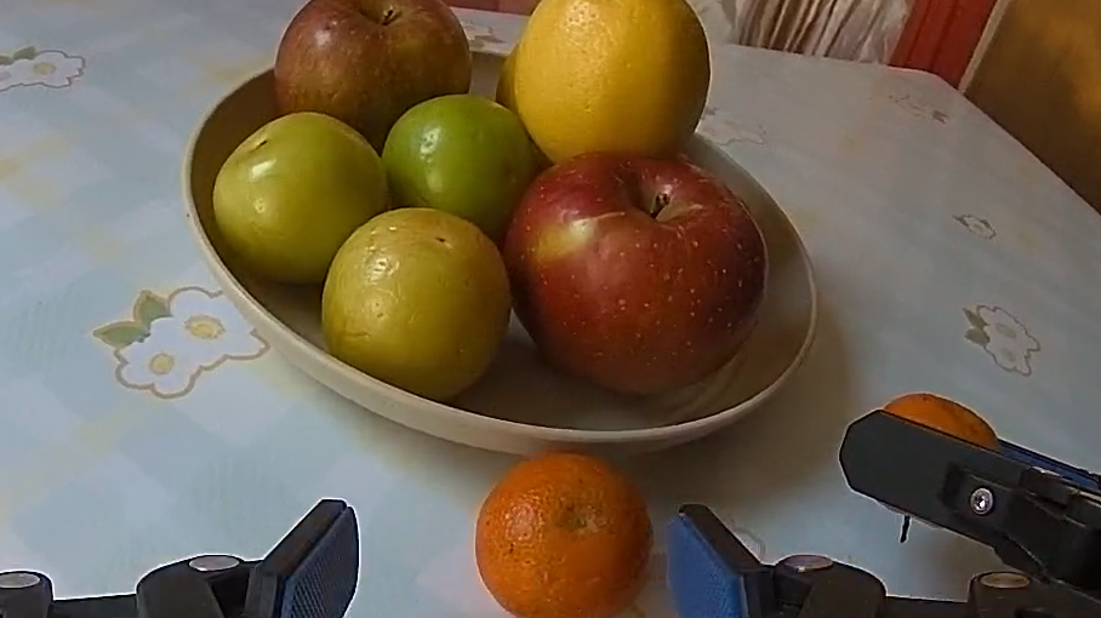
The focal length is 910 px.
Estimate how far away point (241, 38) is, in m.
0.368
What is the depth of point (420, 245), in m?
0.206
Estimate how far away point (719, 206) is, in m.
0.225
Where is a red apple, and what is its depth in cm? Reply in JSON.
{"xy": [637, 267], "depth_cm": 21.2}
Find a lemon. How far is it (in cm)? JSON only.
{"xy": [610, 64], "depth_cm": 23.4}
